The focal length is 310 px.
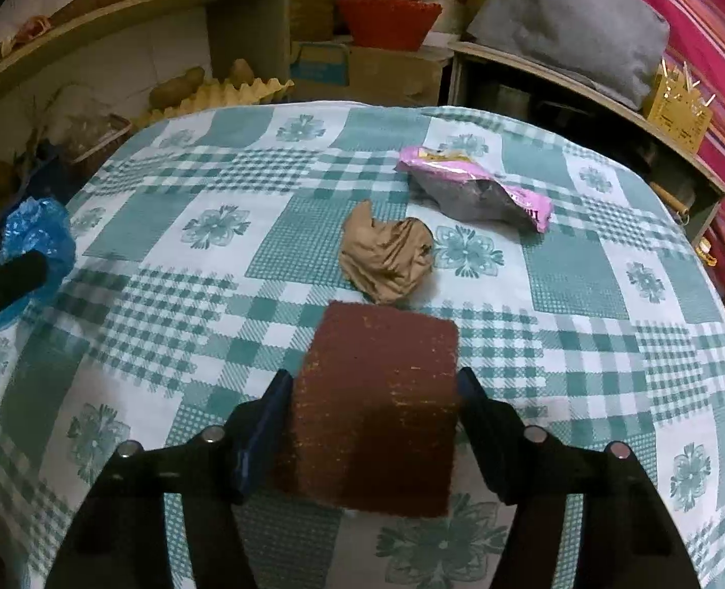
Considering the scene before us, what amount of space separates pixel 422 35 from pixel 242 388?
2.478 feet

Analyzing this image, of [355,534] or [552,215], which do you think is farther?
[552,215]

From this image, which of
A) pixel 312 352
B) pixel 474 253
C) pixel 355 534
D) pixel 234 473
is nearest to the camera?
pixel 234 473

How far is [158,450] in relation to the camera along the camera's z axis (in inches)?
2.60

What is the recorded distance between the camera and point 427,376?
0.385 feet

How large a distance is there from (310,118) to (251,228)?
17.0cm

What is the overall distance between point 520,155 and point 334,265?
236 mm

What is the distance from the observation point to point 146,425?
10.8 centimetres

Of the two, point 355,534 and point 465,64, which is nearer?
point 355,534

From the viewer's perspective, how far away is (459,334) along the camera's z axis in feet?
0.47

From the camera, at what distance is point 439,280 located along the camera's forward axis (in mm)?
164

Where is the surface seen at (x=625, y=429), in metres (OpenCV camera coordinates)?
(0.133, 0.070, 0.105)

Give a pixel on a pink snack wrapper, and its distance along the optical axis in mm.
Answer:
(473,189), 166 mm

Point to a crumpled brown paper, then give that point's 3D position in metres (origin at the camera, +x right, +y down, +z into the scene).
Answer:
[386, 258], at (0.010, -0.015, 0.130)

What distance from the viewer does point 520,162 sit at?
0.26 m

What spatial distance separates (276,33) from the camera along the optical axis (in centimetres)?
48.8

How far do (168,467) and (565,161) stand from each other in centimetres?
39.6

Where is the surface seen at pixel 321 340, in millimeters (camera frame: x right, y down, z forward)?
(-17, 19, 127)

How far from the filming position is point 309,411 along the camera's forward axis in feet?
0.35
